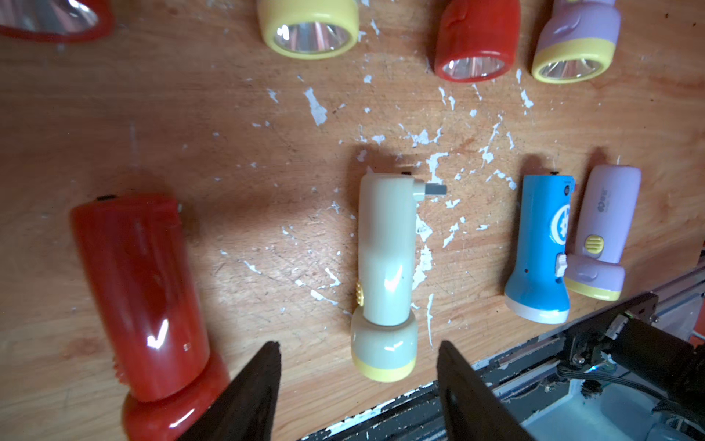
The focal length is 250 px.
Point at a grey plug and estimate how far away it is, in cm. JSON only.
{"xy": [433, 189], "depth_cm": 15.2}
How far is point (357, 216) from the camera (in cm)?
17.2
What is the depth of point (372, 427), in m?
0.22
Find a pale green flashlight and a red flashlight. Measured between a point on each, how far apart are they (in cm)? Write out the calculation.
Pale green flashlight: pixel (385, 244), depth ≈ 14.9 cm
Red flashlight: pixel (137, 290), depth ≈ 10.8 cm
Difference across the image ≈ 11.4 cm
Depth difference = 14.9 − 10.8 = 4.1 cm
Straight-line distance = √(difference across the image² + depth difference²) = √(11.4² + 4.1²) = 12.1 cm
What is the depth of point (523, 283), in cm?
21.5
